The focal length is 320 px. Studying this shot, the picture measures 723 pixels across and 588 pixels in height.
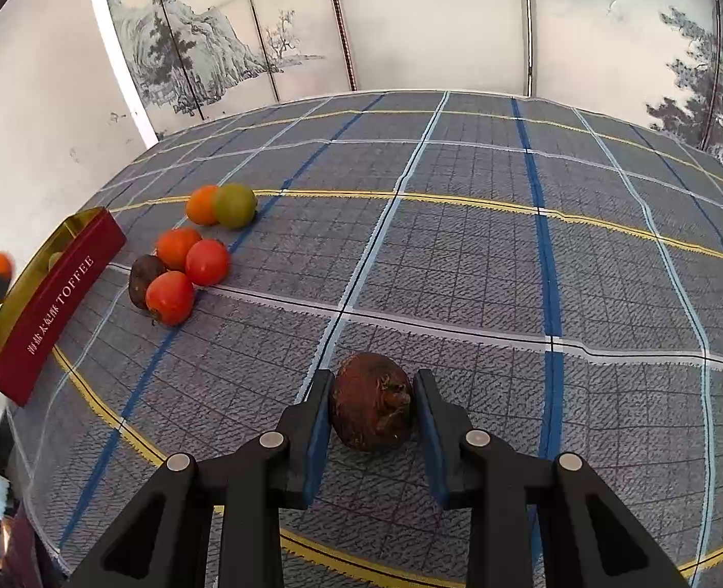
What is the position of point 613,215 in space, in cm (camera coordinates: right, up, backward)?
(18.6, 6.0, -17.5)

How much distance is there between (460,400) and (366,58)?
89.9 centimetres

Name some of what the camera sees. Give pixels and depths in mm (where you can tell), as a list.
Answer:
- plaid tablecloth (479, 258): 168 mm
- folding screen (253, 38)
- red toffee gift box (54, 305)

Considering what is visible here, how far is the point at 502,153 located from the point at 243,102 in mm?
1303

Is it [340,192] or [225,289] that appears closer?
[225,289]

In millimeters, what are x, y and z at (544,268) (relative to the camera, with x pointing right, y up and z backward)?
(101, 15, -155)

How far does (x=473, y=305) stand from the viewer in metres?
0.148

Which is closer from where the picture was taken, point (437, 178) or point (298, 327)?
point (298, 327)

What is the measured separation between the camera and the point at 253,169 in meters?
0.312

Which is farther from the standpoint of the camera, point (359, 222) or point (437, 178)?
point (437, 178)

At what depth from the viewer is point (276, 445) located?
0.070 meters

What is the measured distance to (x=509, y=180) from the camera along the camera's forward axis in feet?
0.713

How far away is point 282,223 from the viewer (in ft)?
0.737

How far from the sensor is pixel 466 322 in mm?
142

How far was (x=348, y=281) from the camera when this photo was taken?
17.3 cm

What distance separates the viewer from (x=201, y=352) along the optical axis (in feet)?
0.520

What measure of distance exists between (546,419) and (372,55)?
909 mm

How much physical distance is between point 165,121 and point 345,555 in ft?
6.455
